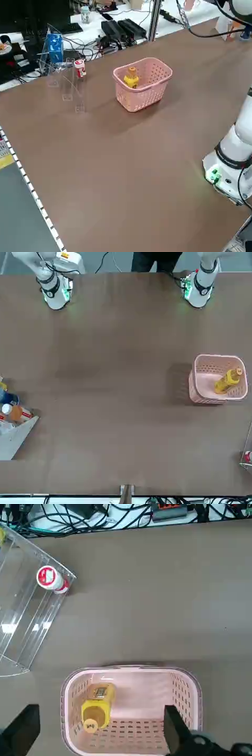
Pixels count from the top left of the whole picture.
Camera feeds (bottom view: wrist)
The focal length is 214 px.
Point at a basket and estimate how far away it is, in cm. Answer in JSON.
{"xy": [190, 691], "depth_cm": 45.8}
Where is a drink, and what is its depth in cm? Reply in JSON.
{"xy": [96, 705], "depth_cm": 45.3}
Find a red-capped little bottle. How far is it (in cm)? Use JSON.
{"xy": [50, 579], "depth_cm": 50.7}
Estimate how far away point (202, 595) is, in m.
0.603
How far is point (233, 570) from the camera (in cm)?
59.5
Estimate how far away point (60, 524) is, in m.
0.622
